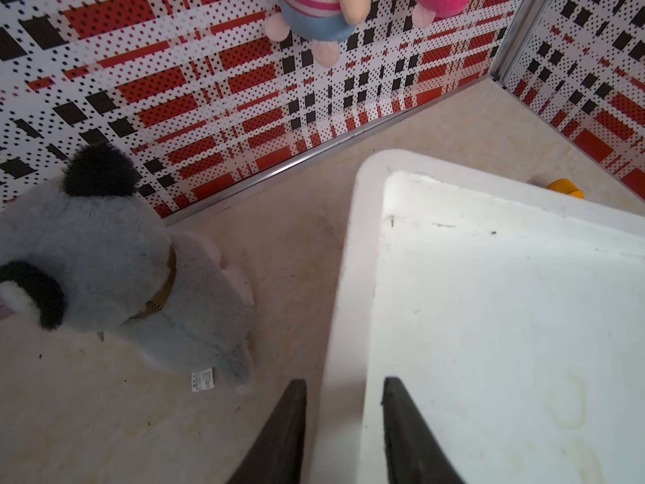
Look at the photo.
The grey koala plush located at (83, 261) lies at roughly 187 millimetres from the camera.
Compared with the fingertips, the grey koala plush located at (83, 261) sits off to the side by 180 millimetres left.
